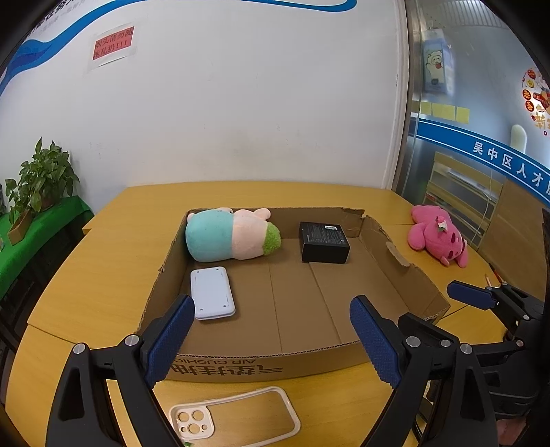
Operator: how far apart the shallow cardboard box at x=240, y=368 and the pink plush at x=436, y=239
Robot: 59.0 cm
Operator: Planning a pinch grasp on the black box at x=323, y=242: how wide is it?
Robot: 10.7 cm
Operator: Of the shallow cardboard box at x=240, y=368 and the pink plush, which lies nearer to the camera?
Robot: the shallow cardboard box
